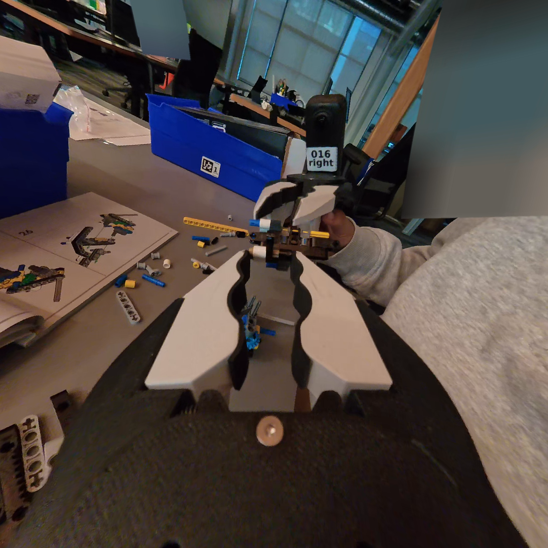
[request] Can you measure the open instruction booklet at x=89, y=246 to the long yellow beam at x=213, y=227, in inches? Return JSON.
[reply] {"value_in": 6.3}
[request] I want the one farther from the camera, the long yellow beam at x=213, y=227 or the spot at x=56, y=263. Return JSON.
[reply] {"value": "long yellow beam at x=213, y=227"}
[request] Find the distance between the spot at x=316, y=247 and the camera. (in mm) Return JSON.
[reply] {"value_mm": 148}
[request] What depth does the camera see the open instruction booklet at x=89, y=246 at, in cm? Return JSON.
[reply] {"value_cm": 23.9}
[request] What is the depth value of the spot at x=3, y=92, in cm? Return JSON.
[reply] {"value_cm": 18.0}
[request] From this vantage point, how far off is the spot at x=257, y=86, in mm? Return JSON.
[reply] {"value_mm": 3566}
